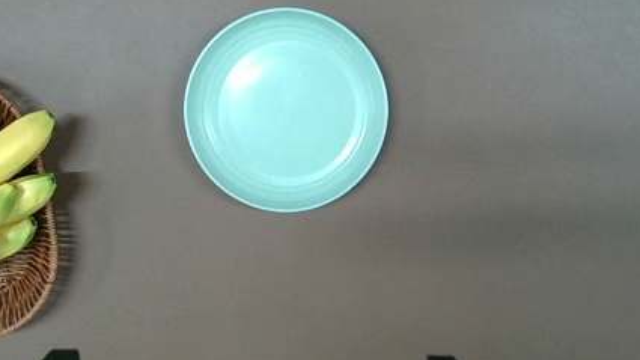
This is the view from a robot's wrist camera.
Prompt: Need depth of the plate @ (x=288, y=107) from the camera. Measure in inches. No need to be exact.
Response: The camera is separated from the plate @ (x=288, y=107) by 23 inches.

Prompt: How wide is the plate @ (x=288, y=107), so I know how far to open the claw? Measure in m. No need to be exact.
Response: The width across the plate @ (x=288, y=107) works out to 0.20 meters.

